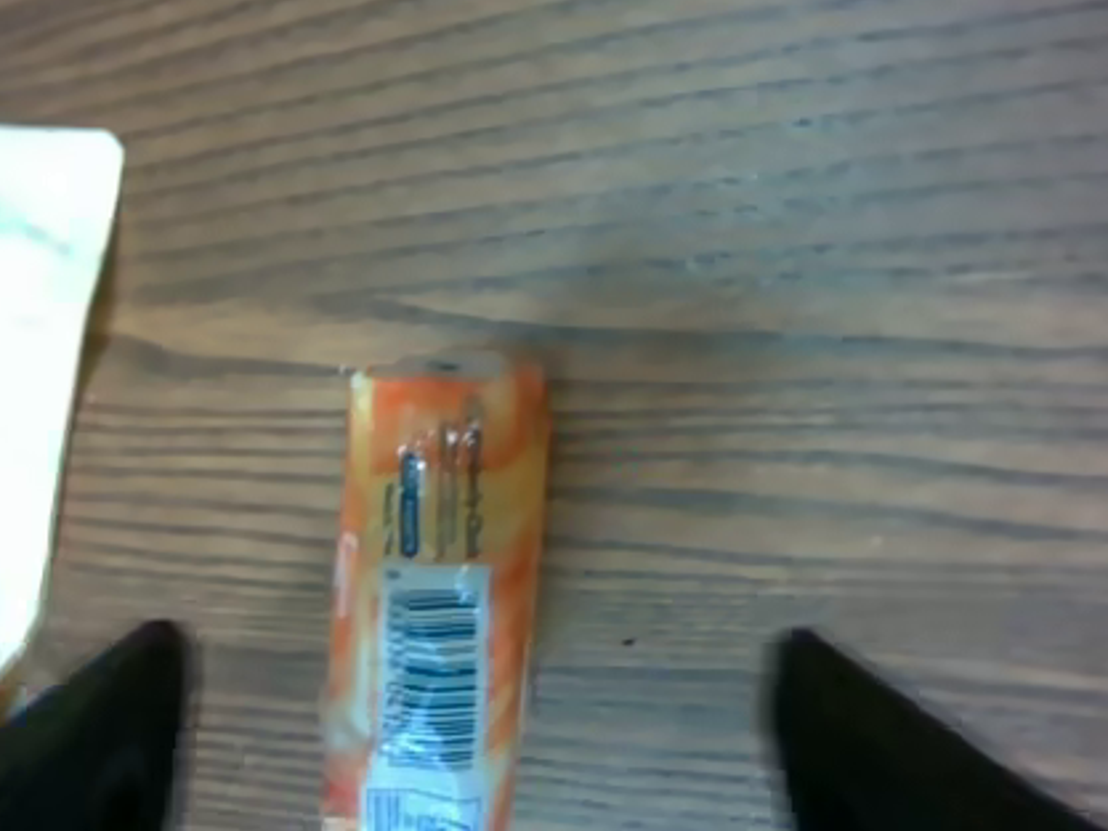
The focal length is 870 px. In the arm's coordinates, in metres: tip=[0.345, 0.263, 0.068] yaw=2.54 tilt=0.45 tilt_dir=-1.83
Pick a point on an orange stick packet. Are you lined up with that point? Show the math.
Orange stick packet: at (439, 609)
Spot straight below the gripper: (516, 601)
Gap right in the picture ≈ -0.010 m
Gap up in the picture ≈ -0.001 m
Picture right, in the arm's axes = (cos(yaw), sin(yaw)) = (cos(2.54), sin(2.54)) = (-0.824, 0.566)
Picture up, in the arm's axes = (-sin(yaw), cos(yaw)) = (-0.566, -0.824)
Move = gap right × picture right + gap up × picture up = -0.010 × (-0.824, 0.566) + (-0.001) × (-0.566, -0.824) = (0.009, -0.005) m
Target = tip + move = (0.345, 0.263) + (0.009, -0.005) = (0.354, 0.258) m
Length of the move = √(0.009² + (-0.005)²) = 0.010 m
Lined up (within 0.02 m)? 0.010 < 0.02, so yes
